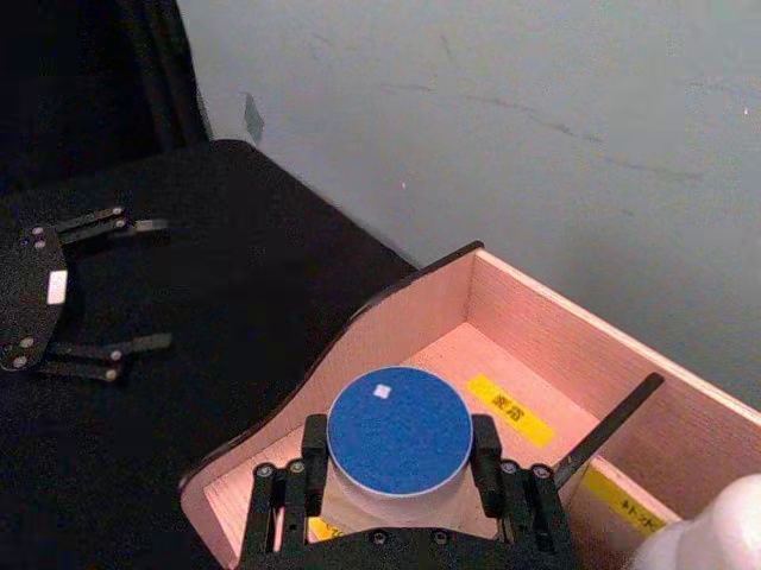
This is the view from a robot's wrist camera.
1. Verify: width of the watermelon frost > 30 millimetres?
Yes.
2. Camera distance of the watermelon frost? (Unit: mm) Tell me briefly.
From the lens, the watermelon frost is about 149 millimetres away.
